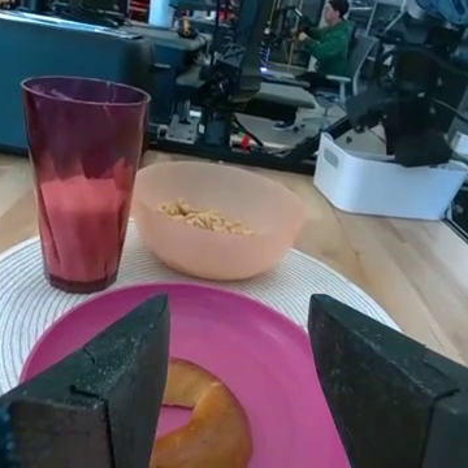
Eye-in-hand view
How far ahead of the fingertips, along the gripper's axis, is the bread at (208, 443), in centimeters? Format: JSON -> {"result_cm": 7.8}
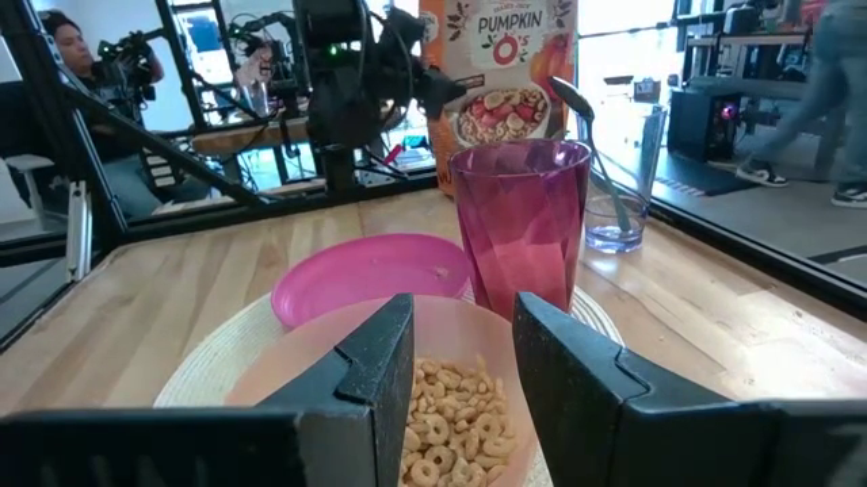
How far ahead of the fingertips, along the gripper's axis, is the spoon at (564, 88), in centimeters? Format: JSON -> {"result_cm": 34.8}
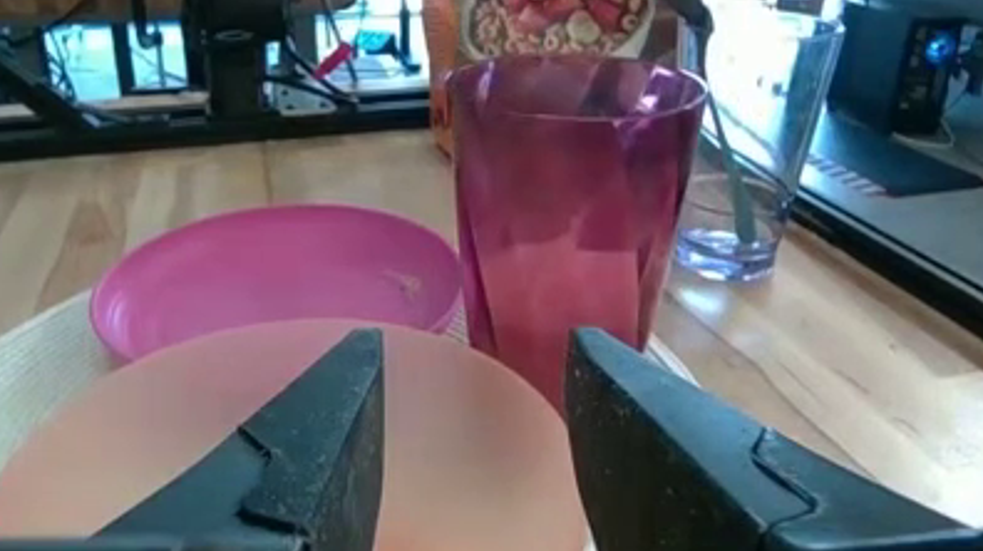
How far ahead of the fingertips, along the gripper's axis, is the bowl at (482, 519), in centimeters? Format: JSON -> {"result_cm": 12.3}
